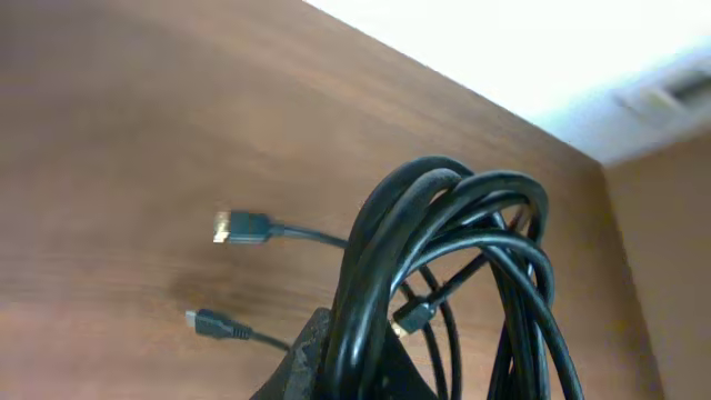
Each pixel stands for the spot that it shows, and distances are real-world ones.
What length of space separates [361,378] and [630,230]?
36.77 inches

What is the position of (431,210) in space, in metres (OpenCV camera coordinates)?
(0.019, 0.002, 0.090)

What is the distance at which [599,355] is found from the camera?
0.59 m

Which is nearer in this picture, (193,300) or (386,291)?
(386,291)

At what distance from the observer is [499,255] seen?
0.11 metres

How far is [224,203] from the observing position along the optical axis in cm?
34.2

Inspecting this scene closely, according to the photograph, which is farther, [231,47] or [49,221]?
[231,47]

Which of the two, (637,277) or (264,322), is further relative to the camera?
(637,277)

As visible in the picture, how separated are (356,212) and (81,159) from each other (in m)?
0.26

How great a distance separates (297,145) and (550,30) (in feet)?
1.38

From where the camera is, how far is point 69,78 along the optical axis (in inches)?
12.07

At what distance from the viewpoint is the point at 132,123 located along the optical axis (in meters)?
0.32

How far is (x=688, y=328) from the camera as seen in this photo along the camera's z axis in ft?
2.18

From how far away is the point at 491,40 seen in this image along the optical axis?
1.807 feet

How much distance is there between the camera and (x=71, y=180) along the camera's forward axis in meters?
0.28

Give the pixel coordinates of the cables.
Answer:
[444,245]

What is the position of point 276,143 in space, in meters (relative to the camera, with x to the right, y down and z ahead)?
(-0.088, -0.062, 0.395)

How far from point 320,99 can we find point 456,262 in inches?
10.52
